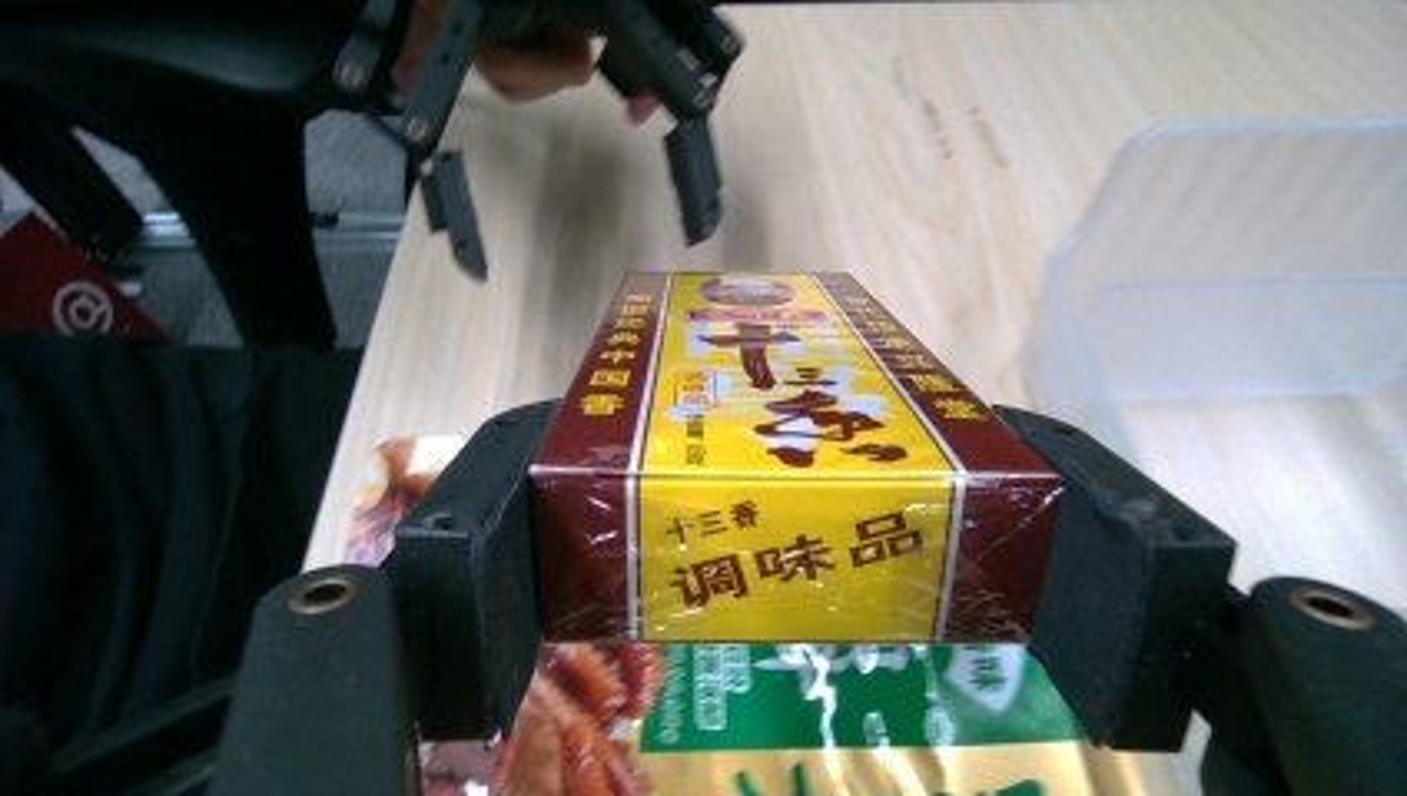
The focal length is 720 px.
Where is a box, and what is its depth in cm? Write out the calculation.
Pixel: (788, 489)
Edge pixels: (539, 456), (1033, 456)
Size in pixels = 1033 - 539 = 494 px
Real size ≈ 5.6 cm
Depth = focal length * real size / size in pixels = 720 * 5.6 / 494 = 8.2 cm
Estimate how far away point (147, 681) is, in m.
0.239
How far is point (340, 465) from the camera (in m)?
0.255
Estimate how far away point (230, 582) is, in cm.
26.7
